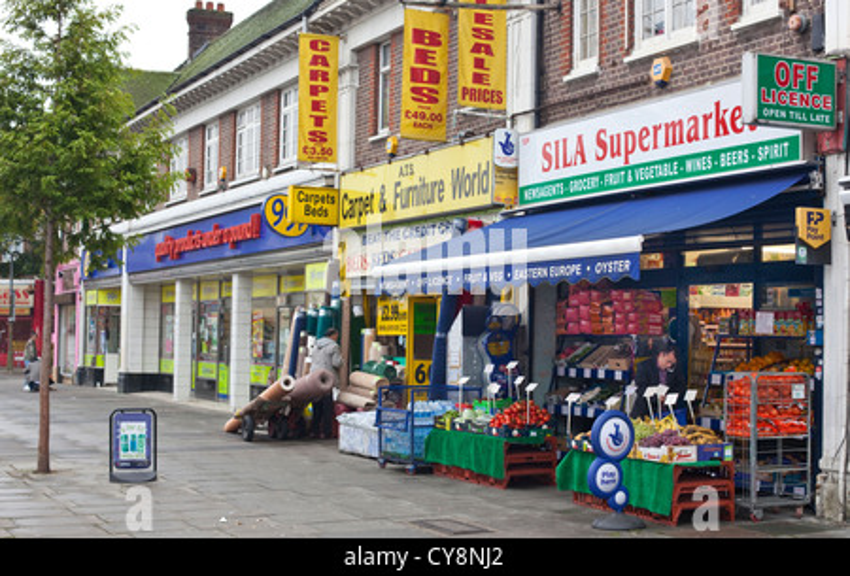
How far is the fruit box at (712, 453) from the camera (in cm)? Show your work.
Endpoints: (696, 453), (733, 452)
Physical size ≈ 36.6 cm
Size in pixels = √((733 - 696)² + (453 - 452)²) = 37 px
Focal length ≈ 1070 px
Distance from the camera = focal length × physical size / size in pixels = 1070 × 36.6 / 37 = 1058.4 cm
